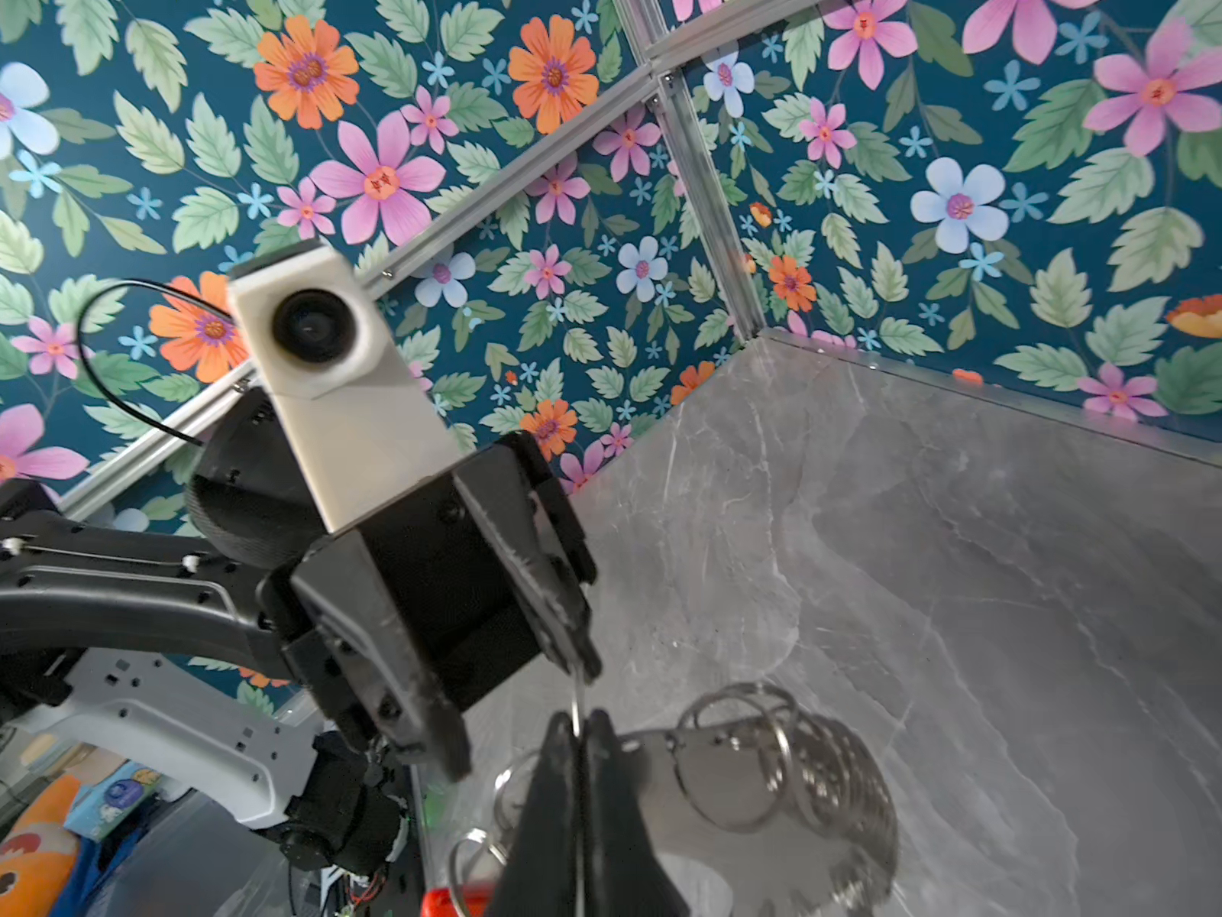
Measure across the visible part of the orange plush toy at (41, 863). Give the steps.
Real size: about 10.3 cm
Opposite edges: (6, 837), (66, 882)
Size in pixels = sqrt((66 - 6)^2 + (882 - 837)^2) = 75 px
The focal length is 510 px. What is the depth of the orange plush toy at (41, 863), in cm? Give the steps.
Distance = focal length * real size / size in pixels = 510 * 10.3 / 75 = 70.0 cm
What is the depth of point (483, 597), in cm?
17.7
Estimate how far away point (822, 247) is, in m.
0.659
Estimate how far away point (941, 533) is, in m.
0.465
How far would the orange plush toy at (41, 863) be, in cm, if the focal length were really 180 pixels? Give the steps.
Distance = focal length * real size / size in pixels = 180 * 10.3 / 75 = 24.7 cm
